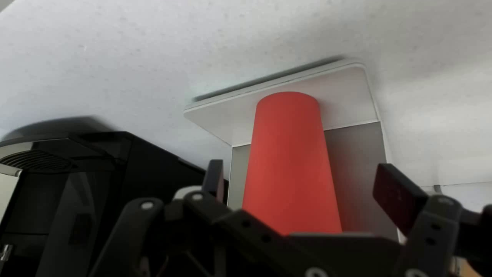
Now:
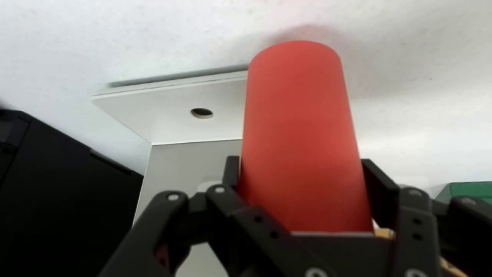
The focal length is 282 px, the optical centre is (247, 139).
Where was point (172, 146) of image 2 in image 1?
[249, 146]
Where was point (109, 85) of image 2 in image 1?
[194, 99]
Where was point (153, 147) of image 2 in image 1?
[233, 149]
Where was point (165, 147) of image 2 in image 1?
[243, 148]
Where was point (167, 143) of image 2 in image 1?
[244, 144]
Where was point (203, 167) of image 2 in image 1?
hidden
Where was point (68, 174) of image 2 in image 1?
[164, 180]
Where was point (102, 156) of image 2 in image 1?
[187, 163]
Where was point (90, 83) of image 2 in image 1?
[179, 100]
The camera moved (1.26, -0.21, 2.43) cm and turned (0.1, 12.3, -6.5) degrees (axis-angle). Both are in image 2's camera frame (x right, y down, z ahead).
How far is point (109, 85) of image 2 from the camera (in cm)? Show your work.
Match in image 1: (194, 99)
Lens distortion: small
With the camera's turn undone = (194, 99) rotated by (-0.1, -12.3, 6.5) degrees = (133, 87)
Parallax in x = 133 - 109 = 24 px
Pixels from centre = 133 - 247 = -114 px
Depth = (focal length × move right - pixels from centre × move ahead) / parallax = (282 × 1.26 - (-114) × 2.43) / 24 = (355.32 - (-277.02)) / 24 = 632.34 / 24 = 26.3 cm
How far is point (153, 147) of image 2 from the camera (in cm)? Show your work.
Match in image 1: (233, 149)
Lens distortion: small
With the camera's turn undone = (233, 149) rotated by (-0.1, -12.3, 6.5) degrees = (170, 145)
Parallax in x = 170 - 153 = 17 px
Pixels from centre = 170 - 247 = -77 px
Depth = (focal length × move right - pixels from centre × move ahead) / parallax = (282 × 1.26 - (-77) × 2.43) / 17 = (355.32 - (-187.11)) / 17 = 542.43 / 17 = 31.9 cm
